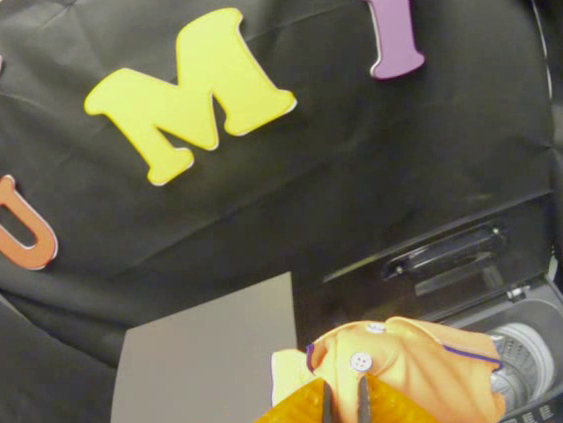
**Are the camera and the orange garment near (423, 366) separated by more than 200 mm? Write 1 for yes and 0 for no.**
0

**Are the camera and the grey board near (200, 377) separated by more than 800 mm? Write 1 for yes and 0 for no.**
0

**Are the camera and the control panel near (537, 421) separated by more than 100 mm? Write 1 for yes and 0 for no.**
1

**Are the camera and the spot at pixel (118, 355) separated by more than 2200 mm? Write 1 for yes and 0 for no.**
0

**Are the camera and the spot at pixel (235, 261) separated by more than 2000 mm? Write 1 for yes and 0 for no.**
0

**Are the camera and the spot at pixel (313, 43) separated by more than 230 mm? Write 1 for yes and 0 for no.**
1

